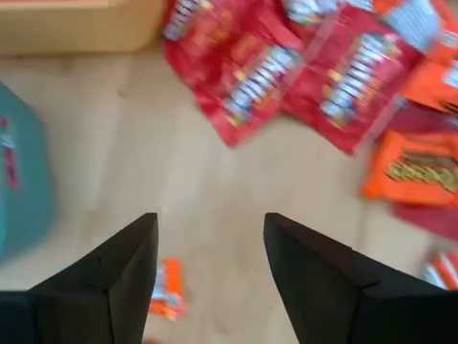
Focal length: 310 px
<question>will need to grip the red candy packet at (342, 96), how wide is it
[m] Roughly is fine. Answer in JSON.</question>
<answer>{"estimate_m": 0.07}</answer>
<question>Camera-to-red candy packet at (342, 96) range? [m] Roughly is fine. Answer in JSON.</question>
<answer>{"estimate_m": 0.21}</answer>
